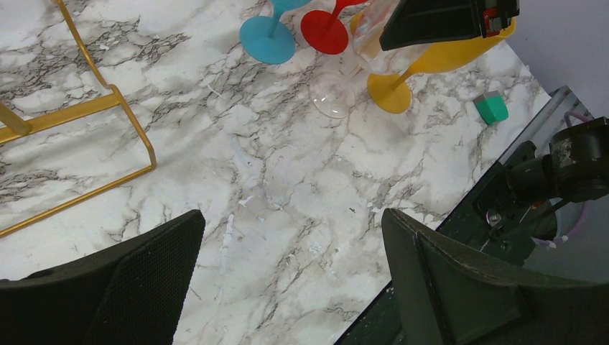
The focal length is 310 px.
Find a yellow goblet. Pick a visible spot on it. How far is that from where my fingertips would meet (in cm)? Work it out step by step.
Where the fingertips would meet: pixel (292, 215), depth ≈ 14.9 cm
Yellow goblet: pixel (447, 55), depth ≈ 33.8 cm
Ahead = object depth - fingertip depth = 33.8 - 14.9 = 18.9 cm
Right of the fingertips ≈ 16.0 cm
Down from the fingertips ≈ -15.1 cm
Straight-line distance = sqrt(ahead^2 + right^2 + down^2) = sqrt(18.9^2 + 16.0^2 + (-15.1)^2) = 29.0 cm
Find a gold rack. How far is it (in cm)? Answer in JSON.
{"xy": [19, 129], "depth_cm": 23.5}
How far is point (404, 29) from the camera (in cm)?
25.4
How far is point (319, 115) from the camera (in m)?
0.402
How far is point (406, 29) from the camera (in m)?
0.253
